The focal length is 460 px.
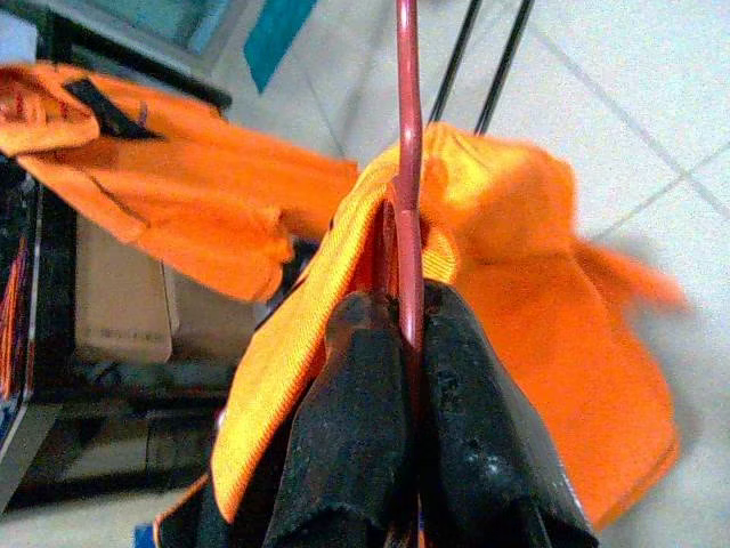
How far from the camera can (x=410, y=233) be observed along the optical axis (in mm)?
87

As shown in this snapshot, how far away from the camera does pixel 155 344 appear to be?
3.312 ft

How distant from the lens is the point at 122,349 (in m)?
0.960

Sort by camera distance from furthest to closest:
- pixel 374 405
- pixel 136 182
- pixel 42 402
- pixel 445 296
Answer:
pixel 42 402 → pixel 136 182 → pixel 445 296 → pixel 374 405

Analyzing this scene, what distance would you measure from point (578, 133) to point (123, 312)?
38.46 inches

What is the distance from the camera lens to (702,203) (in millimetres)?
643

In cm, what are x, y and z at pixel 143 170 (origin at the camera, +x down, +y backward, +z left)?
(-13.4, -62.0, 29.2)

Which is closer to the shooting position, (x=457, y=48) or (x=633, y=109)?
(x=633, y=109)

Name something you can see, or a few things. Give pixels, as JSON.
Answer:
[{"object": "shirt", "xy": [513, 250]}, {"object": "thin red hanger", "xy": [408, 138]}]

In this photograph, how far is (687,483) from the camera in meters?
0.642

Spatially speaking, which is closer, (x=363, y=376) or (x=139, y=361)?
(x=363, y=376)

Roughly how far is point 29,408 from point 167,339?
0.273 metres

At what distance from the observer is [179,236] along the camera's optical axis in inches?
23.83

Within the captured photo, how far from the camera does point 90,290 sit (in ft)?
3.261

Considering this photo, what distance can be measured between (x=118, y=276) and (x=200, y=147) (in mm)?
510

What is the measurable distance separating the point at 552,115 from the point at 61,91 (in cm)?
76.0

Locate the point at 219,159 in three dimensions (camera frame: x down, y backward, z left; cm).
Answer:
(-17.3, -71.7, 21.9)

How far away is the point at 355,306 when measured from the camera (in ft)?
0.264
